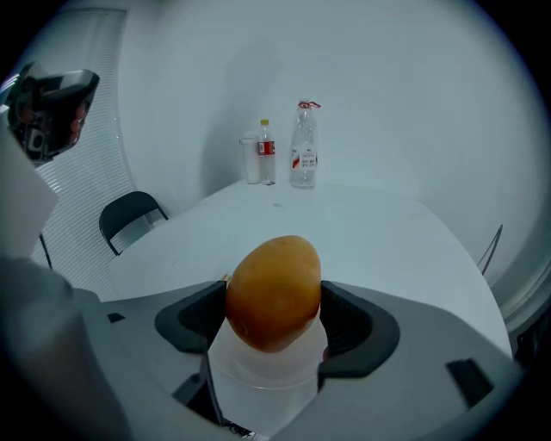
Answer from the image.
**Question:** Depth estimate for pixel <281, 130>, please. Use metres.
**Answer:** about 0.448 metres

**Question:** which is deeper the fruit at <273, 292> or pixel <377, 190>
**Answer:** pixel <377, 190>

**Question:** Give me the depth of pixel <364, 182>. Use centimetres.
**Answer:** about 44.9 centimetres

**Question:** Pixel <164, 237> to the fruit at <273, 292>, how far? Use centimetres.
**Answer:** about 36.9 centimetres

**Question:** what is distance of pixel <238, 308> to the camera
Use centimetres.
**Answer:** about 6.8 centimetres

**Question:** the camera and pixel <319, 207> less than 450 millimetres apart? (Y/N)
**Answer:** Y

